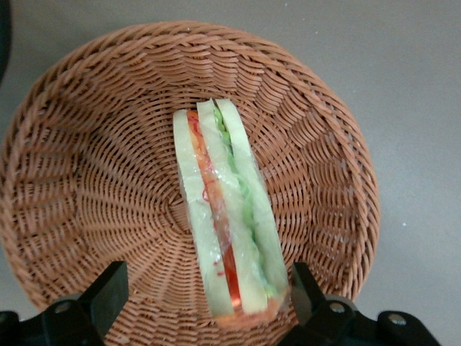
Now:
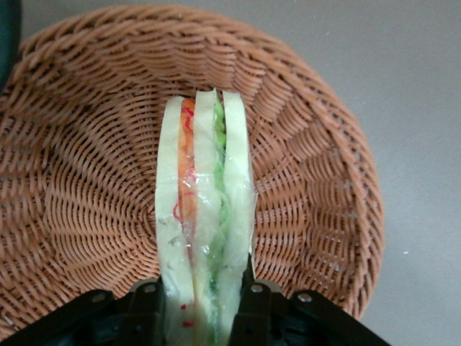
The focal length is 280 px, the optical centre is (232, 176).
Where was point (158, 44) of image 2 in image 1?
[170, 54]
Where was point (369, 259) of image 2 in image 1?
[368, 228]
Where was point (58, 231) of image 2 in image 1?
[90, 227]
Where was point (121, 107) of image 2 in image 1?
[139, 111]
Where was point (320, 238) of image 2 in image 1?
[324, 215]
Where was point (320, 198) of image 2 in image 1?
[322, 178]
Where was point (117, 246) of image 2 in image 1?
[143, 237]
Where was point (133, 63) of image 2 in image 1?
[149, 73]
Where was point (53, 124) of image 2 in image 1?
[81, 131]
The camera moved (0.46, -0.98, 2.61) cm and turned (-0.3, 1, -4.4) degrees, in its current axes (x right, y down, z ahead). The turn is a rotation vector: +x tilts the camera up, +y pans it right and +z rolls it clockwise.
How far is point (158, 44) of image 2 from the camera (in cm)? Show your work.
Match in image 1: (170, 54)
Lens distortion: small
Corrected for the turn = (170, 54) rotated by (0.3, -1, 4.4) degrees = (174, 47)
Shift in x = 174 - 158 = 16 px
Pixels from centre = 174 - 232 = -58 px
Depth = (focal length · move right - pixels from centre · move ahead) / shift = (280 · 0.46 - (-58) · 2.61) / 16 = (128.8 - (-151.38)) / 16 = 280.18 / 16 = 17.5 cm
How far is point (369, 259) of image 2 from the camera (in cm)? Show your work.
Match in image 1: (368, 228)
Lens distortion: small
Corrected for the turn = (368, 228) rotated by (0.3, -1, 4.4) degrees = (358, 236)
Shift in y = 236 - 259 = -23 px
Pixels from centre = 236 - 176 = 60 px
Depth = (focal length · move down - pixels from centre · move ahead) / shift = (280 · (-0.98) - 60 · 2.61) / (-23) = (-274.4 - 156.6) / (-23) = -431 / (-23) = 18.7 cm
